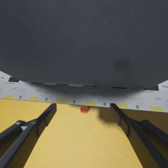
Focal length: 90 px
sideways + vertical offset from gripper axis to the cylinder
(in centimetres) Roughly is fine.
0 centimetres to the right, 3 centimetres down

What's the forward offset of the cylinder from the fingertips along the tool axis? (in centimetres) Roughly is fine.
Roughly 5 centimetres

